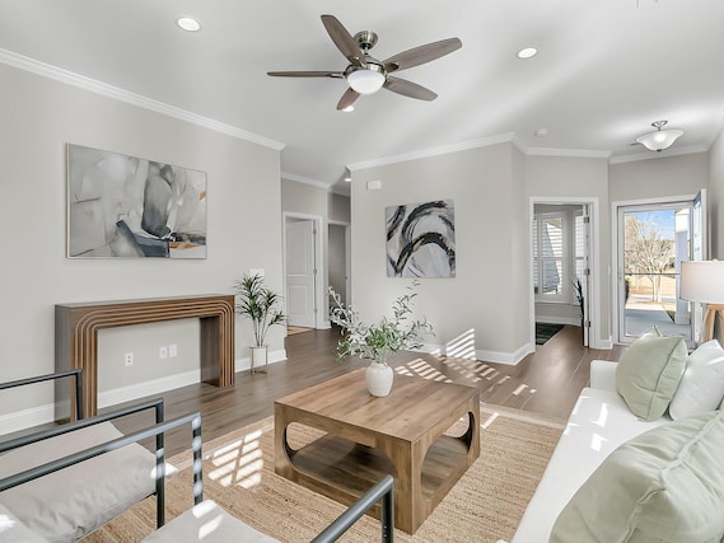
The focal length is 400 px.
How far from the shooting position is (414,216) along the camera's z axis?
17.5 feet

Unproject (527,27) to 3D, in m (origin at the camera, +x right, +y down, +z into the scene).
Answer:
(1.08, -1.60, 2.63)

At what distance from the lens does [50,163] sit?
3019mm

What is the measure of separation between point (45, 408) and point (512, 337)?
4.44 metres

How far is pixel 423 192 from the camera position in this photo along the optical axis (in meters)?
5.27

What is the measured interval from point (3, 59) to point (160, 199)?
1393mm

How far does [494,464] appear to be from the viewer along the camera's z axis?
229 cm

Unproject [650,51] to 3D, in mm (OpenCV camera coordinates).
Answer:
(2108, -1608, 2957)

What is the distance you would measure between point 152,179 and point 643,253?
6322mm

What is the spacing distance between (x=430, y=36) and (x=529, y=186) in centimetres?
311

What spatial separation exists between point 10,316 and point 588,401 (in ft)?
12.5

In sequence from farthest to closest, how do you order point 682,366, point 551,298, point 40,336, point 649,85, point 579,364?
point 551,298, point 579,364, point 649,85, point 40,336, point 682,366

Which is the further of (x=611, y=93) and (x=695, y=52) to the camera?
(x=611, y=93)

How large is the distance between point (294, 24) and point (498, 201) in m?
3.03

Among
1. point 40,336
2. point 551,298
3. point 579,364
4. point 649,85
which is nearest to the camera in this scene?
point 40,336

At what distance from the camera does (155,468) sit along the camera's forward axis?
147 centimetres

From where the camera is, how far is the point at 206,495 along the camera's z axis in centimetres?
200

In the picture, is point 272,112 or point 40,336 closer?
point 40,336

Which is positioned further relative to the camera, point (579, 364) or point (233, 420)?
point (579, 364)

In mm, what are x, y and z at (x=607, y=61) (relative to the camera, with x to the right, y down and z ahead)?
(1873, -1604, 3087)

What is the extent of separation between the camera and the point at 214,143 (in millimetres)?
4176

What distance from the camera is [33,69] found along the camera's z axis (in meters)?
2.92

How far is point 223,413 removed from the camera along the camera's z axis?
311cm
